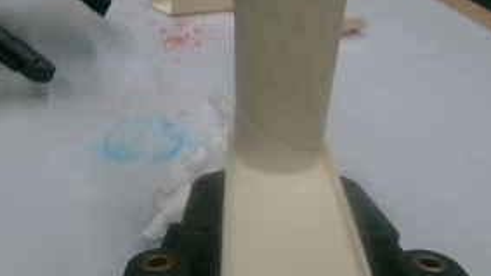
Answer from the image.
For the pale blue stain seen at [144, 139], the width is 49 mm.
